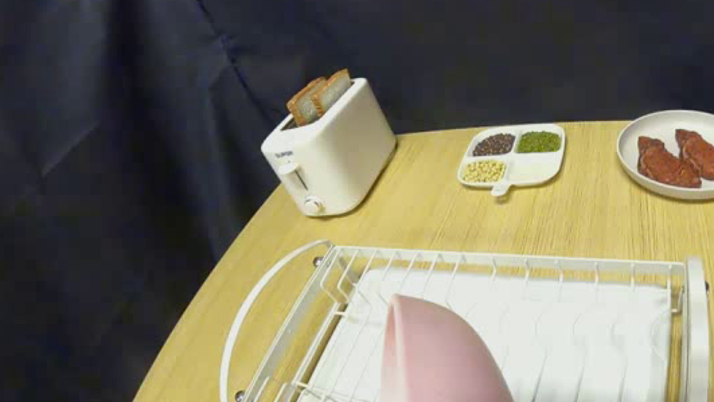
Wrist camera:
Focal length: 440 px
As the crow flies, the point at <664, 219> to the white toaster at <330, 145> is nineteen inches.
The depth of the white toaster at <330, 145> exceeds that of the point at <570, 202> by five inches.
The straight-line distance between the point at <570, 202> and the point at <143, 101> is thirty-nine inches.
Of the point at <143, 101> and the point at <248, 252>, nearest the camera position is the point at <248, 252>.
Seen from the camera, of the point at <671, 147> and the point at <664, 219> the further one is the point at <671, 147>.
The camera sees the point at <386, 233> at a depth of twenty-five inches.
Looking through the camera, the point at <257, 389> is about sixteen inches away.
